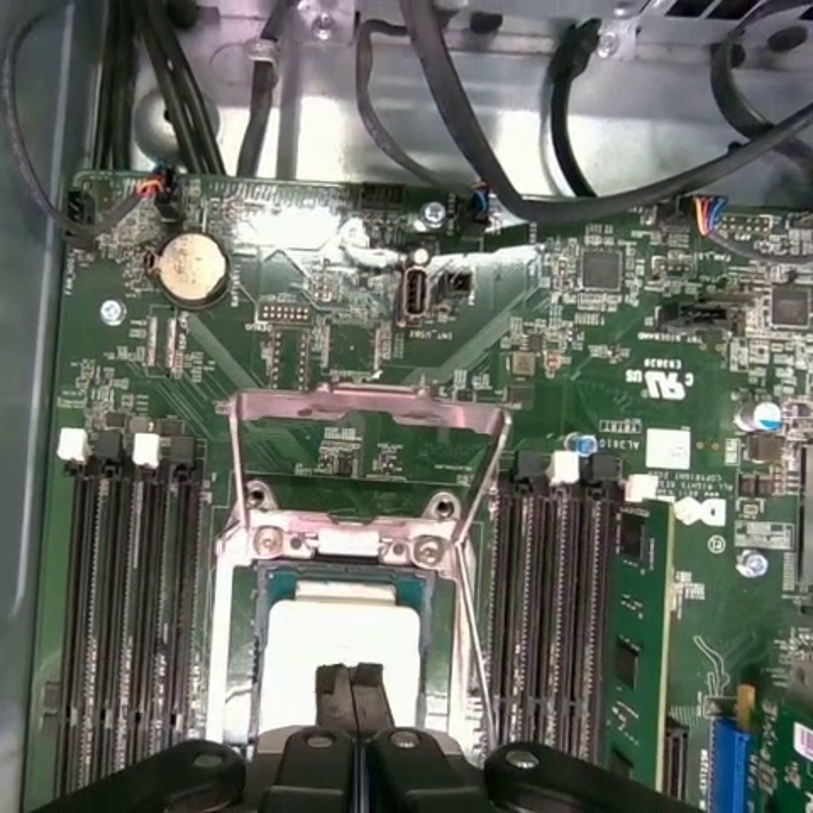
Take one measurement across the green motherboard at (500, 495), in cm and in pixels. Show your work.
Real size ≈ 22.5 cm
Endpoints: (48, 493), (800, 497)
Size in pixels = √((800 − 48)² + (497 − 493)²) = 752 px
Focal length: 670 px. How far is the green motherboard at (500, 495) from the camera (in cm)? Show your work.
Distance from the camera = focal length × real size / size in pixels = 670 × 22.5 / 752 = 20.0 cm
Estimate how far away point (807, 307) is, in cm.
20.2
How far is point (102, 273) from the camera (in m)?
0.20
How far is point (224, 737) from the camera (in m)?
0.20
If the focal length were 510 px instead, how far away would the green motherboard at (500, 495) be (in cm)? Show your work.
Distance from the camera = focal length × real size / size in pixels = 510 × 22.5 / 752 = 15.3 cm
